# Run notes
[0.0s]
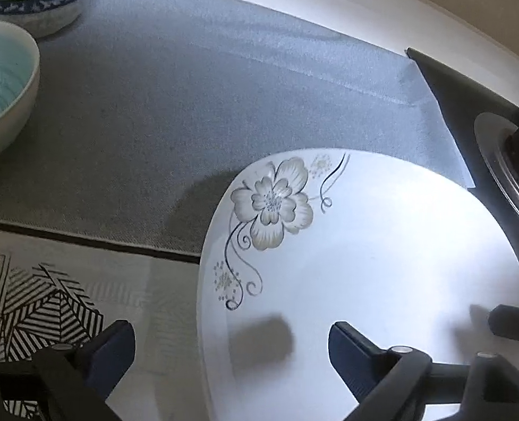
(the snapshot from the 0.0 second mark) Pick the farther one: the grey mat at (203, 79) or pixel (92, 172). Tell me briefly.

Farther: the grey mat at (203, 79)

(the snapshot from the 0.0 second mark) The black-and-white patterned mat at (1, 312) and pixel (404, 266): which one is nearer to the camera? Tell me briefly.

the black-and-white patterned mat at (1, 312)

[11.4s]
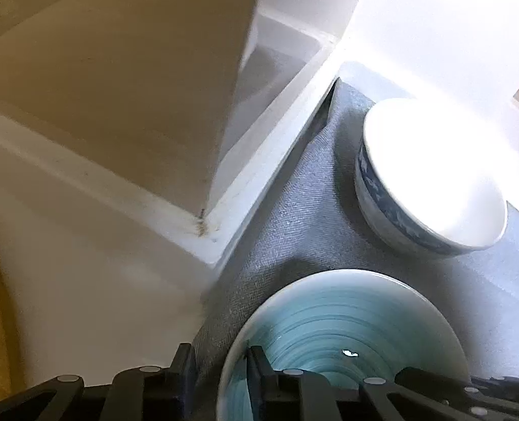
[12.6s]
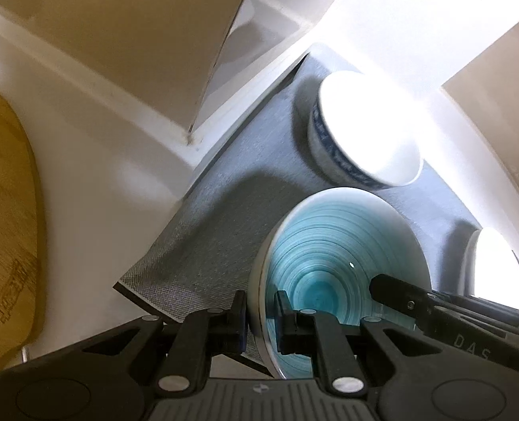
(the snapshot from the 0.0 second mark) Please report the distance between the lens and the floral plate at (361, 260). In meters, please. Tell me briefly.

About 0.201 meters.

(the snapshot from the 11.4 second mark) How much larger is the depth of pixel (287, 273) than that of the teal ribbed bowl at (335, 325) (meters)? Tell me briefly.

Something like 0.032 meters.

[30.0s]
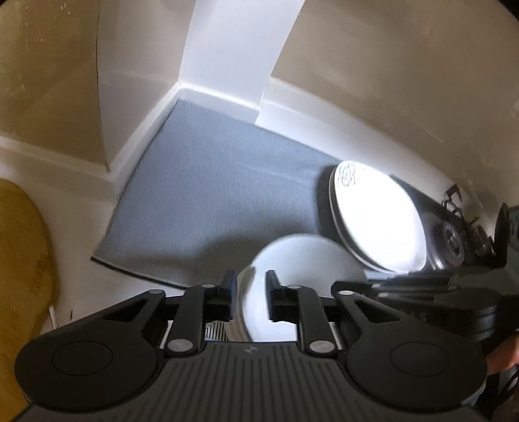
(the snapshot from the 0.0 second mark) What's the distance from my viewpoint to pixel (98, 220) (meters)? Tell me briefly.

Its depth is about 0.211 meters.

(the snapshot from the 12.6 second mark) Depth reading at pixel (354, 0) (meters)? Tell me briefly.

Close to 0.236 meters.

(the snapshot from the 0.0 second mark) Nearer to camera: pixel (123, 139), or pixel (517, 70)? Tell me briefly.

Pixel (123, 139) sits closer.

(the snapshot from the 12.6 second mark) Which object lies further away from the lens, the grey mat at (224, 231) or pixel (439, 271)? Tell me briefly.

Pixel (439, 271) is the more distant one.

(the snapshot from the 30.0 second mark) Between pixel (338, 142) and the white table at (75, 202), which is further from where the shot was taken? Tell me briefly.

The farther one is pixel (338, 142).

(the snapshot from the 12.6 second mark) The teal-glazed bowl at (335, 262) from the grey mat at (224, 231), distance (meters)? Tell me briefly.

Straight line: 0.078 meters.

